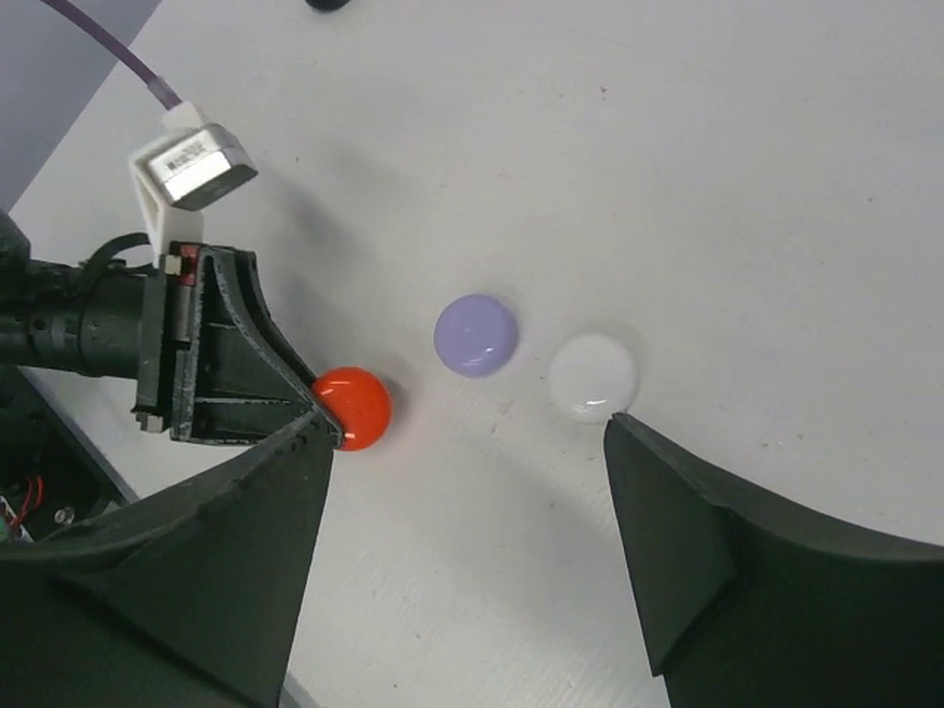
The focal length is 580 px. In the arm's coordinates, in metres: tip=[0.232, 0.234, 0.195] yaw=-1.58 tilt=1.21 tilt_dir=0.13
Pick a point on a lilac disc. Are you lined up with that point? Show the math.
Lilac disc: at (477, 331)
Spot straight below the gripper: (584, 485)
Offset right in the image ≈ -0.055 m
Offset up in the image ≈ 0.087 m
Image right, in the arm's axes = (cos(yaw), sin(yaw)) = (cos(-1.58), sin(-1.58)) = (-0.009, -1.000)
Image up, in the arm's axes = (-sin(yaw), cos(yaw)) = (1.000, -0.009)
Move = offset right * image right + offset up * image up = -0.055 * (-0.009, -1.000) + 0.087 * (1.000, -0.009) = (0.087, 0.054) m
Goal = tip + move = (0.232, 0.234) + (0.087, 0.054) = (0.319, 0.288) m
Length of the move = sqrt(0.087^2 + 0.054^2) = 0.102 m
Lined up (within 0.02 m)? 0.102 >= 0.02, so no
